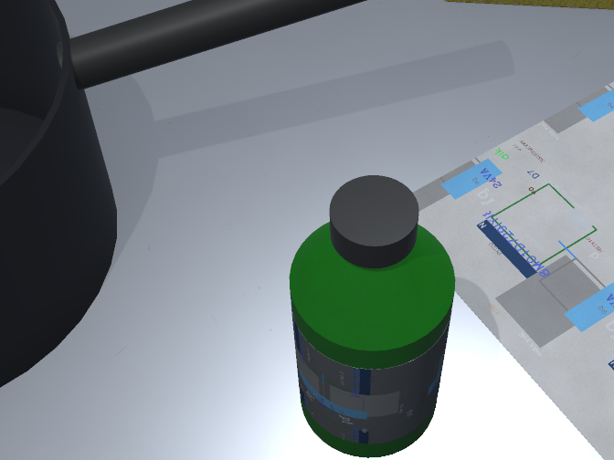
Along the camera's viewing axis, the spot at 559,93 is 535 mm out.
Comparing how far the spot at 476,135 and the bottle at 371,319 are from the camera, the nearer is the bottle at 371,319.
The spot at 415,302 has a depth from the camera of 333 mm.
